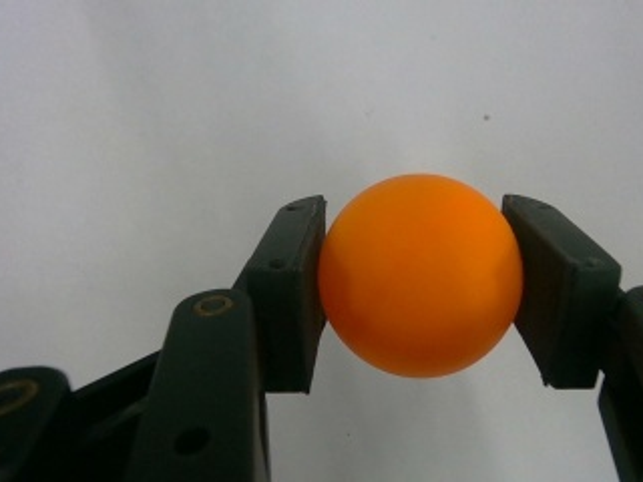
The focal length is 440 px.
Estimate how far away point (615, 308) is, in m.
0.076
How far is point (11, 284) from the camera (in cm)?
19.4
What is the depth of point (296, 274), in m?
0.076
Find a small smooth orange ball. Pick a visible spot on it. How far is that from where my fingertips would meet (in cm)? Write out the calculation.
Where the fingertips would meet: at (417, 266), depth: about 11.2 cm
Small smooth orange ball: at (420, 266), depth: about 8.4 cm
Forward = object depth - fingertip depth = 8.4 - 11.2 = -2.8 cm
Right of the fingertips: about -0.2 cm
Down from the fingertips: about -0.2 cm
Straight-line distance = sqrt(forward^2 + right^2 + down^2) = sqrt((-2.8)^2 + (-0.2)^2 + (-0.2)^2) = 2.8 cm
